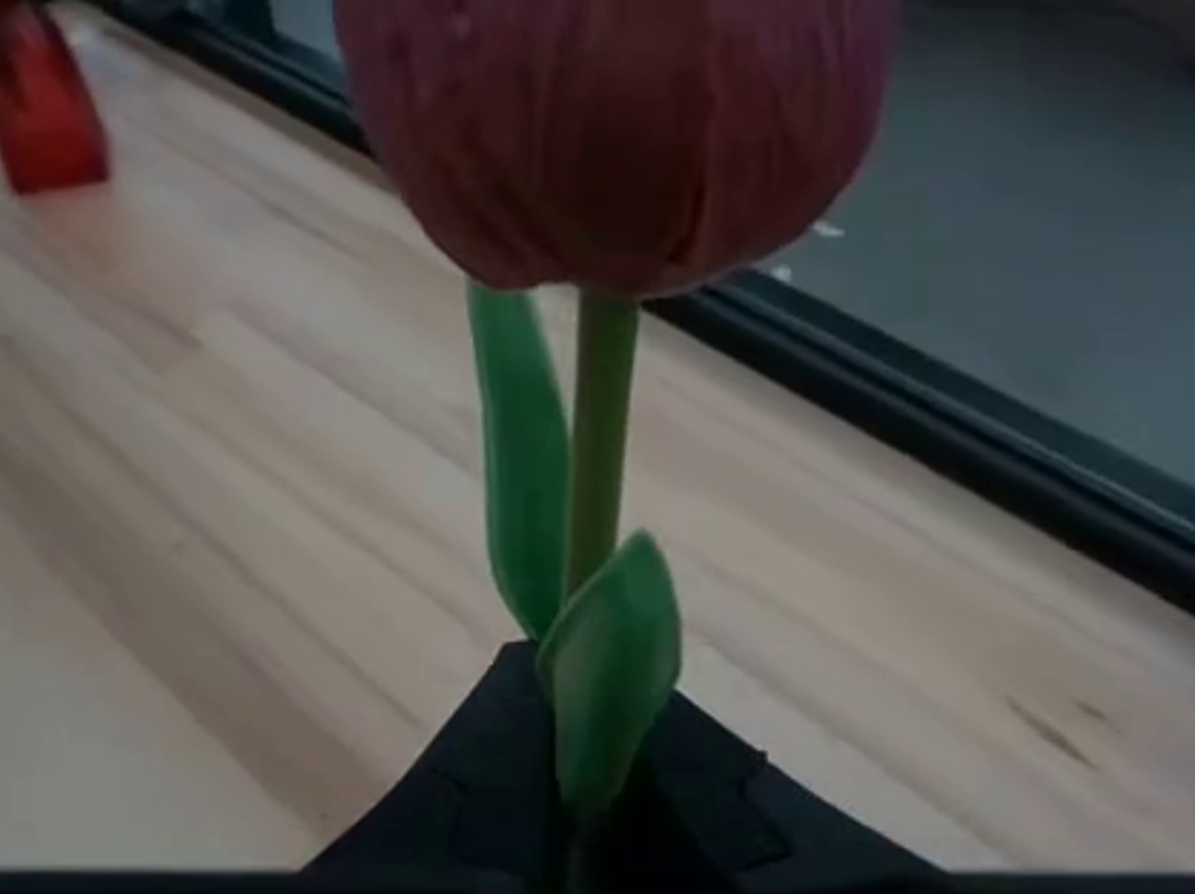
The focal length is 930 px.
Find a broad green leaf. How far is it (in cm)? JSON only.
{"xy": [614, 643], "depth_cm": 8.6}
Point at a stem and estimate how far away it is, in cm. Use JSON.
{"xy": [606, 316], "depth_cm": 7.9}
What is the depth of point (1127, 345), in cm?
162.2
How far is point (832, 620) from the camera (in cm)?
34.7
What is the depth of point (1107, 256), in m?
1.762
